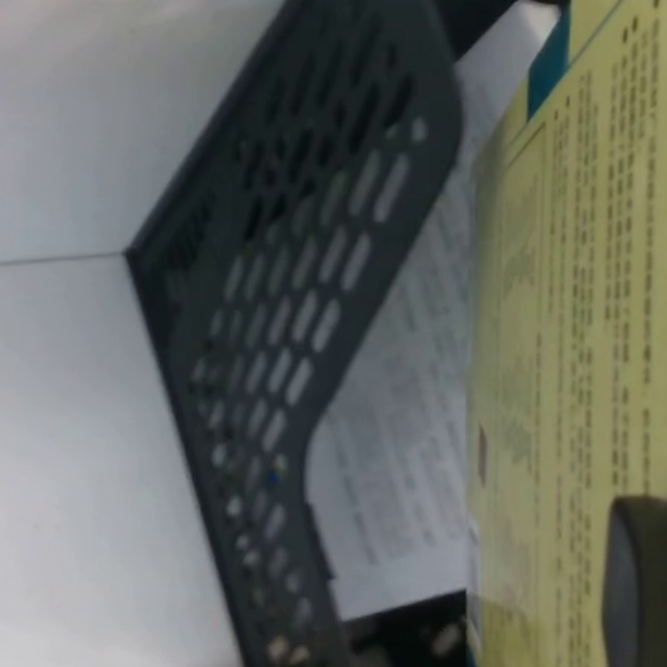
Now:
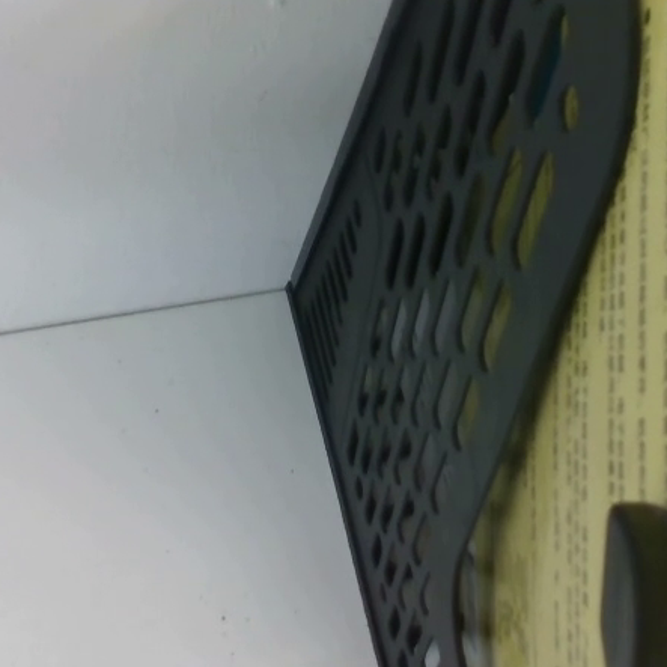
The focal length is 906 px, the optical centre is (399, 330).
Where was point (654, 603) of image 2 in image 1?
on the gripper
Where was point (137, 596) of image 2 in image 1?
out of view
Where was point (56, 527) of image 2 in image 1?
out of view
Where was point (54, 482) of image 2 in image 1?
out of view
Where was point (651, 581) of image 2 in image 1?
on the gripper
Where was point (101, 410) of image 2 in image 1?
out of view
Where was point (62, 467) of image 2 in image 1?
out of view
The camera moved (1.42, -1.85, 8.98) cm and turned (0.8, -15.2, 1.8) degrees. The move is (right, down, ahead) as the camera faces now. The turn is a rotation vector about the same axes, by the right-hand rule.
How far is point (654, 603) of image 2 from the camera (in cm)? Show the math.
Same point in image 1: it moves with the camera, so can't triangulate
Depth ≈ 8.4 cm
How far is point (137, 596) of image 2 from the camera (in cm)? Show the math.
Same point in image 1: out of view, so can't triangulate
Depth ≈ 34.0 cm
